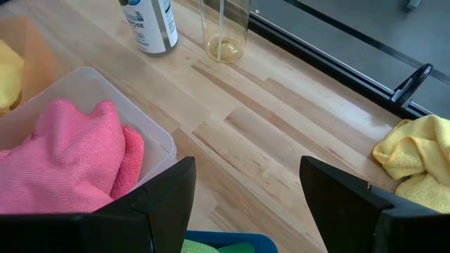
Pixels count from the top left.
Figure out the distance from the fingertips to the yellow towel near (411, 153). 30.2 centimeters.
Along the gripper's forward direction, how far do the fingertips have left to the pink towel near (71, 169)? 10.2 centimeters.
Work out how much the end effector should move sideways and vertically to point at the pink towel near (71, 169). Left 16.9 centimeters; down 6.4 centimeters.
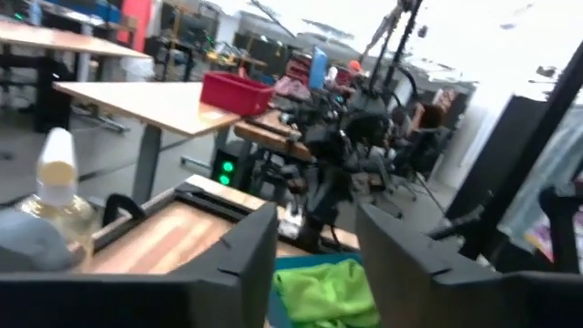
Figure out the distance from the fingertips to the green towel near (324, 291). 44.7 centimeters.
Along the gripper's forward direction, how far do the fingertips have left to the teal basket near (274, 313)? 27.2 centimeters.
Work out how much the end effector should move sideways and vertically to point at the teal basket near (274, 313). Left 4.2 centimeters; down 33.4 centimeters.
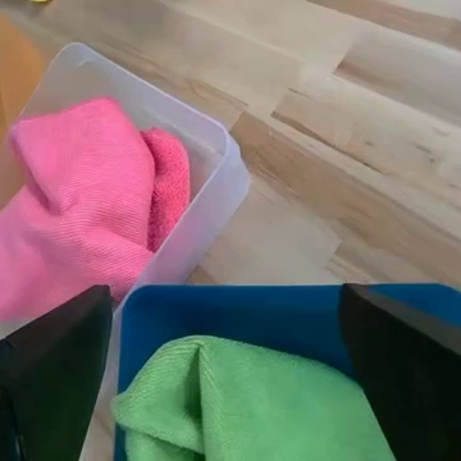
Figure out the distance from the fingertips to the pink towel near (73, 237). 17.5 centimeters.
